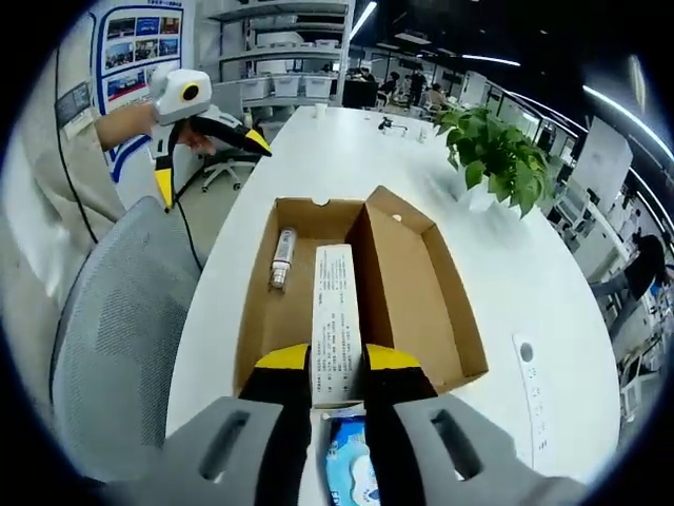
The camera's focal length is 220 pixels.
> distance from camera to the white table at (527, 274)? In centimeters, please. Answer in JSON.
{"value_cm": 40.8}
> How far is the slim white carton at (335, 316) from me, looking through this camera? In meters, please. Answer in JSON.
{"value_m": 0.128}
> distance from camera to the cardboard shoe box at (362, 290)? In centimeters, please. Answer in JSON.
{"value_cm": 32.2}
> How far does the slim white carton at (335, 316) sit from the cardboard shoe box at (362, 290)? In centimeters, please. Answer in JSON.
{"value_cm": 19.8}
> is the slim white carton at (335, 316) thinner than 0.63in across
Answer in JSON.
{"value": false}
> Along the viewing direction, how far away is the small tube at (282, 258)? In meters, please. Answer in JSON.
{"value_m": 0.341}
